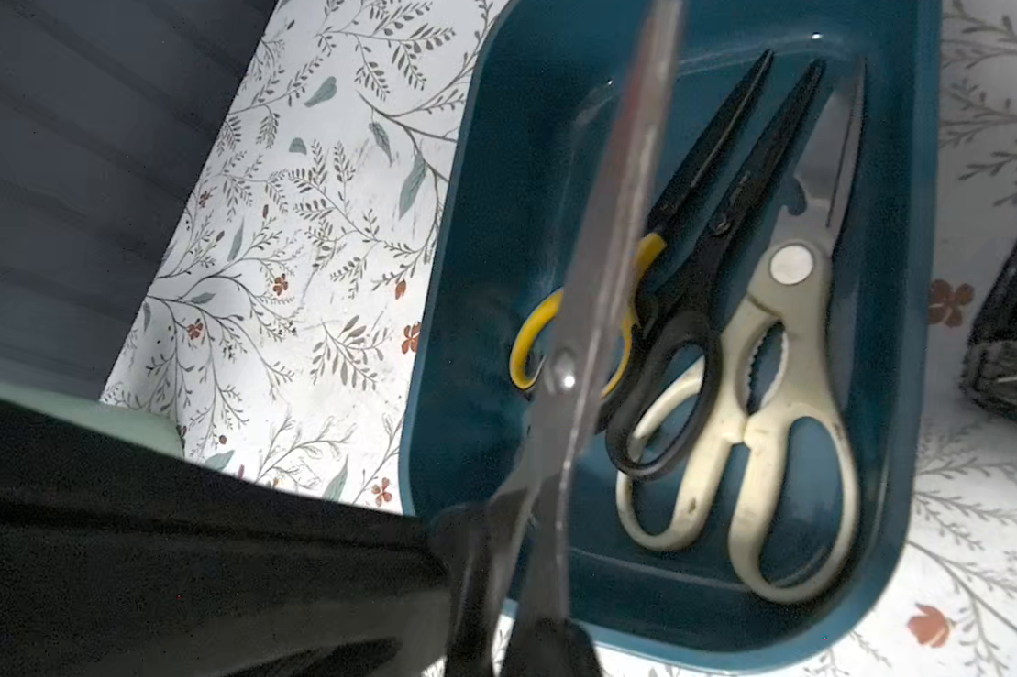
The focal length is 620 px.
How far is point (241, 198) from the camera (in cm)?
45.4
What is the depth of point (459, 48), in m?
0.367
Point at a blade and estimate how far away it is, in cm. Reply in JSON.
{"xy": [823, 170], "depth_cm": 23.3}
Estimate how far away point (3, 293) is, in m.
0.465
